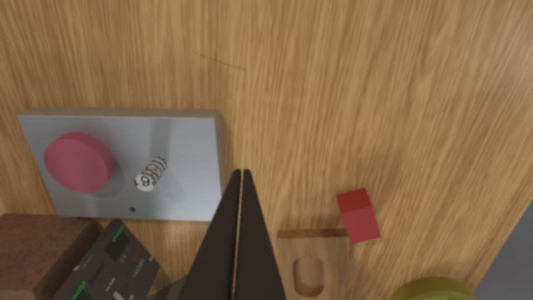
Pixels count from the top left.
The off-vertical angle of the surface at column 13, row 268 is 0 degrees.
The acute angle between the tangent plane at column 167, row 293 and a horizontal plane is 90 degrees.
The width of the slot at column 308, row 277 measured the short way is 3.1 centimetres.
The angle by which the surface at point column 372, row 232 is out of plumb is 90 degrees.
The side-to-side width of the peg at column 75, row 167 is 4.9 centimetres.
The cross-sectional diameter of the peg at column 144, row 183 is 1.5 centimetres.
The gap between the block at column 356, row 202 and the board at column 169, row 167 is 10.0 centimetres.
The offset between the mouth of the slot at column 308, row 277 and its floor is 0.7 centimetres.
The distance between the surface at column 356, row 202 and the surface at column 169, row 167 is 15.7 centimetres.
